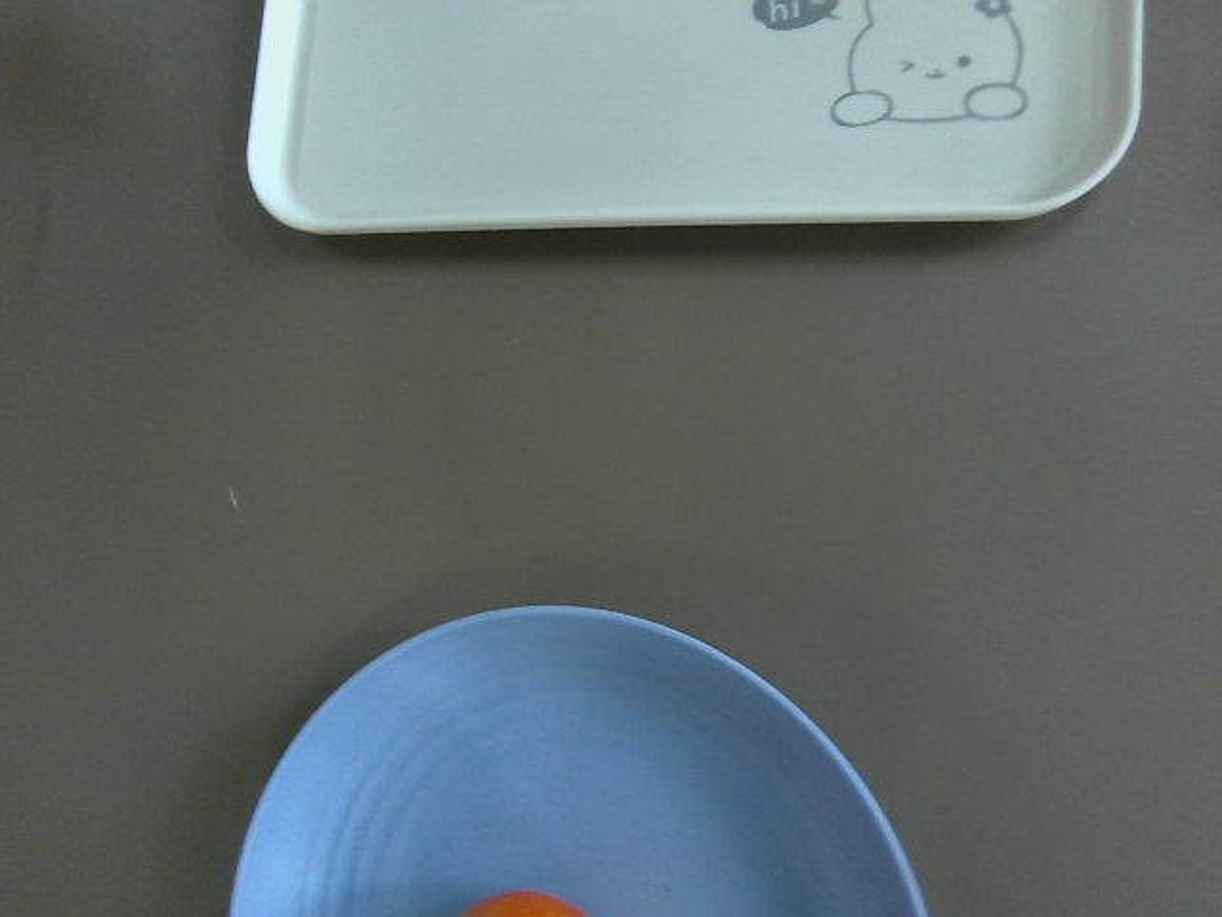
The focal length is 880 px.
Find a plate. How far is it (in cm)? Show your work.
Position in the image: (583, 755)
Edge pixels: (281, 762), (844, 762)
Span in the image = 844 - 281 = 563 px
Actual span ~ 17.6 cm
Depth = focal length * actual span / span in the image = 880 * 17.6 / 563 = 27.5 cm
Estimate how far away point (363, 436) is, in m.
0.33
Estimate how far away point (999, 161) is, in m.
0.28
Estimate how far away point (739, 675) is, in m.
0.26
